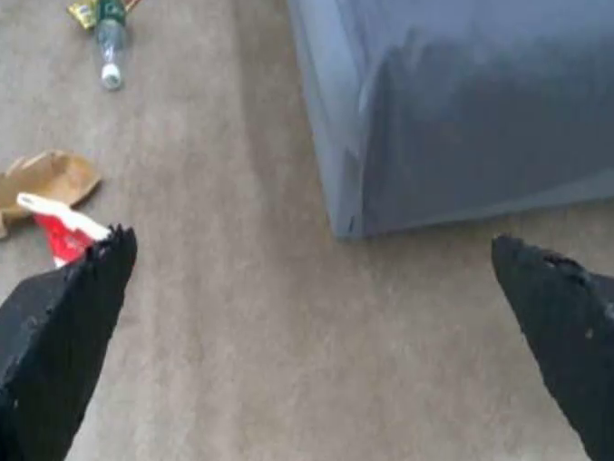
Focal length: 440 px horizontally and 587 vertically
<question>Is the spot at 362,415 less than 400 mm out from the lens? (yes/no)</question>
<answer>no</answer>
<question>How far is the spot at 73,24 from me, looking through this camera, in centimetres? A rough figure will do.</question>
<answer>92</answer>
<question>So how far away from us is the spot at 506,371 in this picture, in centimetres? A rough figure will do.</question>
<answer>61</answer>
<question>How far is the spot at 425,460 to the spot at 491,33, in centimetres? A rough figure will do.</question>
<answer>38</answer>
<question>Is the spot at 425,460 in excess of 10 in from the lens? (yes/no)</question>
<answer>yes</answer>
